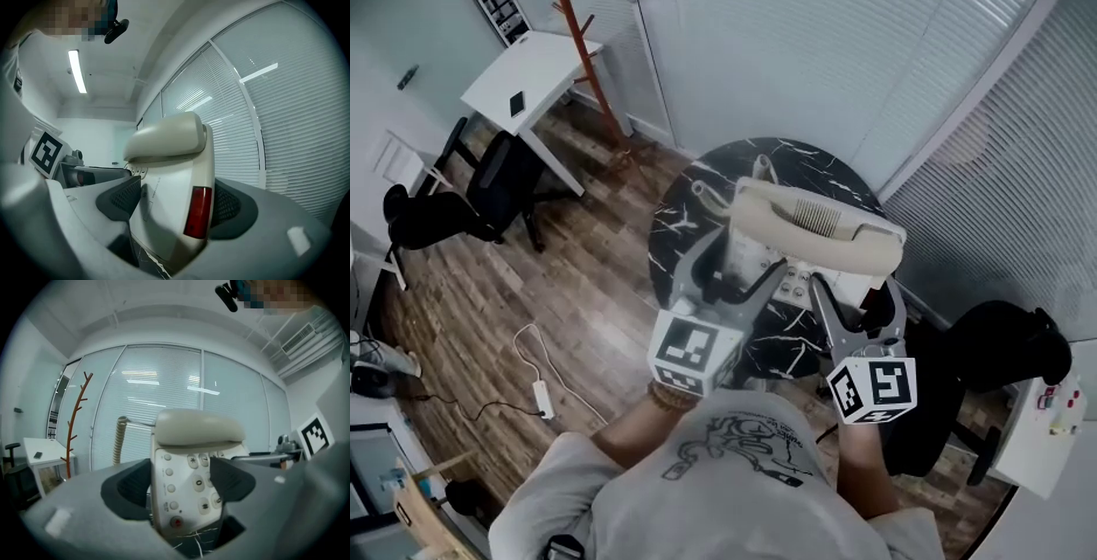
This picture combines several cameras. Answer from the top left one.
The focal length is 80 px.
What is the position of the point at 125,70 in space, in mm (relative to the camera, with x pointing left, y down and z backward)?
(1414, -1924, -1744)

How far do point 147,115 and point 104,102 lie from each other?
87.17 inches

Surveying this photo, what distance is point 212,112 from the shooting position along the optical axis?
691 mm

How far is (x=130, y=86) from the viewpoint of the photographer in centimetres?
237.5

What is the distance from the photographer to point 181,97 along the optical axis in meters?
1.03

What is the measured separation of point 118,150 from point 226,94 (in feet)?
10.94

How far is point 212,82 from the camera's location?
670 mm

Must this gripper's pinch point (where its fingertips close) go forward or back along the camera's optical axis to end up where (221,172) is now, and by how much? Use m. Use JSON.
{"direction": "forward", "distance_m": 0.503}

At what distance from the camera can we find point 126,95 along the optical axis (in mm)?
2704

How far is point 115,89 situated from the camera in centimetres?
231.9

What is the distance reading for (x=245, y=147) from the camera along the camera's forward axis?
48.0cm

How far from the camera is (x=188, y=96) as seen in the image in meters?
0.93

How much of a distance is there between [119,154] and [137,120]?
4.782 ft

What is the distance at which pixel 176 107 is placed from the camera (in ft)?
3.67

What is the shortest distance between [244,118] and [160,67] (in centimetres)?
207.4

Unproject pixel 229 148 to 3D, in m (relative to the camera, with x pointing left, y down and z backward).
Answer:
(-0.429, 0.083, -0.570)

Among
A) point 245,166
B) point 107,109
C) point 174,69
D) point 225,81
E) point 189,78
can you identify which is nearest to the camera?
point 245,166

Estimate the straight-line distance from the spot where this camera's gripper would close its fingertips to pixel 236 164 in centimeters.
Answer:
64.2

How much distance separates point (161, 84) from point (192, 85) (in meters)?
0.89

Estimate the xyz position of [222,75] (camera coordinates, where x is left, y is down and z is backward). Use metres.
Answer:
(-0.436, -0.575, -0.587)

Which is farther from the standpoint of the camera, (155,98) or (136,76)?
(136,76)

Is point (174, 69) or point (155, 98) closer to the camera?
point (174, 69)

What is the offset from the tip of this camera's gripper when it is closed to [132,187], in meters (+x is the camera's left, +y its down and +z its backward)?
(0.033, -0.006, 0.040)

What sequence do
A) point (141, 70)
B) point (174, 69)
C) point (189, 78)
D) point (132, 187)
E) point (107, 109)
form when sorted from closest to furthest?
point (132, 187), point (189, 78), point (174, 69), point (141, 70), point (107, 109)

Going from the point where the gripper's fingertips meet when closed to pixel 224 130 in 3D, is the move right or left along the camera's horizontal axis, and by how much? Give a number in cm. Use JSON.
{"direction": "right", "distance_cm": 41.0}

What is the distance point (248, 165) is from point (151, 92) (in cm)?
228.0

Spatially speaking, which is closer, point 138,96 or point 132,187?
point 132,187
